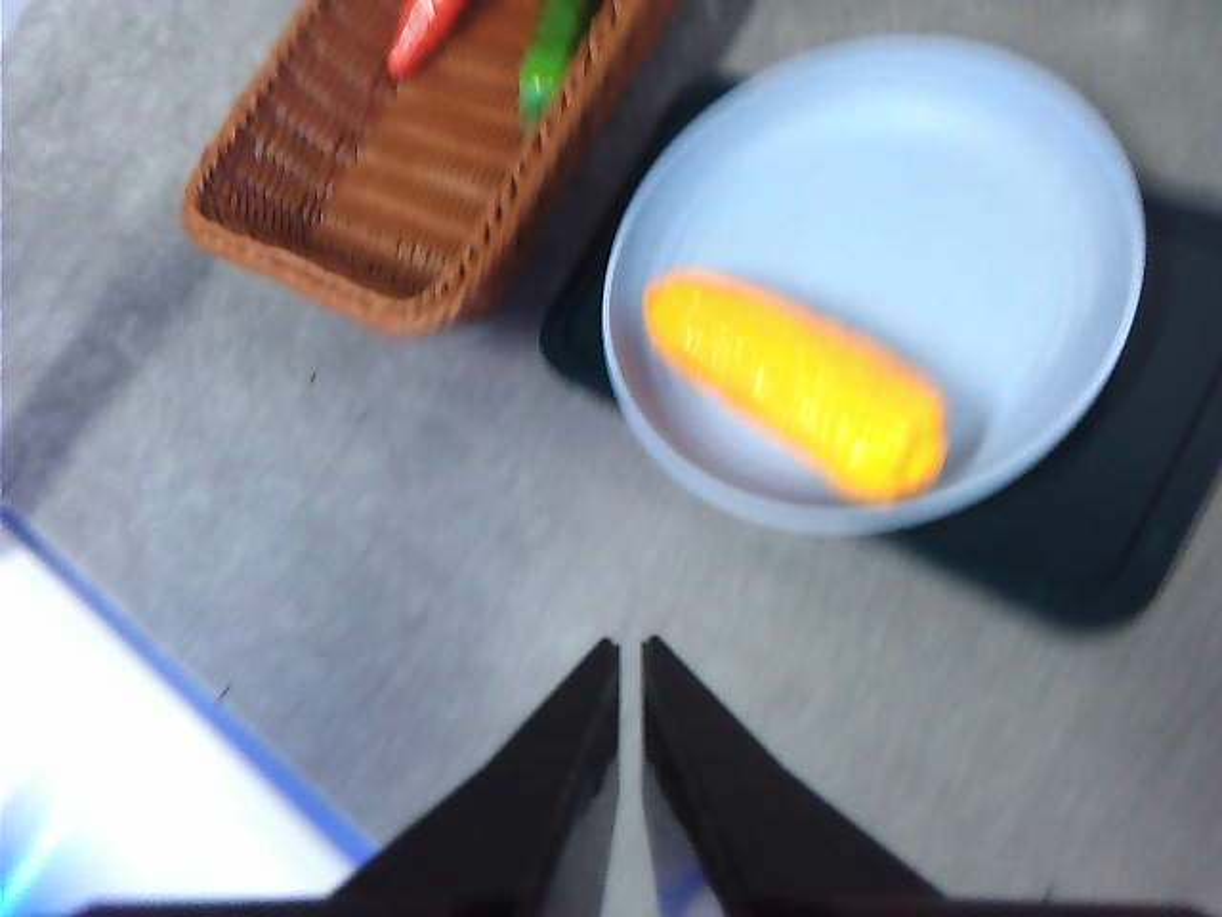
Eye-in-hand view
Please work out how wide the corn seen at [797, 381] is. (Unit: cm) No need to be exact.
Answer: The true width of the corn seen at [797, 381] is 5 cm.
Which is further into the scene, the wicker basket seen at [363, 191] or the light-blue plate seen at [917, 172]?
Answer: Looking at the wicker basket seen at [363, 191] and the light-blue plate seen at [917, 172], the one further back is the wicker basket.
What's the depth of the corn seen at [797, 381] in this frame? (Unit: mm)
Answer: The corn seen at [797, 381] sits 304 mm from the camera.
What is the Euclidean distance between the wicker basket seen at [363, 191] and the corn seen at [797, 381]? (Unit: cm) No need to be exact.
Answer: Measured point to point, the wicker basket seen at [363, 191] and the corn seen at [797, 381] are 29 cm apart.
